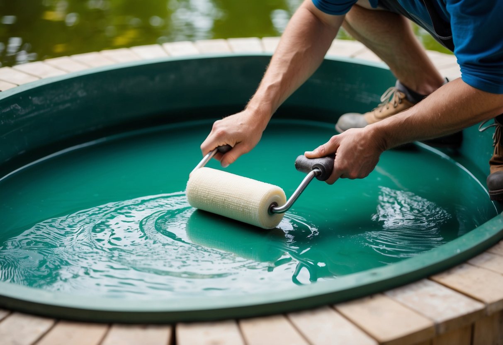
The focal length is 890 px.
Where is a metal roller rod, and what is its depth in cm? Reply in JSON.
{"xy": [295, 193], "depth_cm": 176.6}
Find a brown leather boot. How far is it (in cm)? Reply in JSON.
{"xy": [394, 108], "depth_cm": 225.3}
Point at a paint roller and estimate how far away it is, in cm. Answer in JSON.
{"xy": [248, 191], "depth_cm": 177.5}
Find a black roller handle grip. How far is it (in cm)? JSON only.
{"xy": [316, 163], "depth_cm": 177.8}
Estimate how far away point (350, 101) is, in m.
2.497
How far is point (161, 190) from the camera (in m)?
2.073
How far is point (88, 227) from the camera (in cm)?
189.0
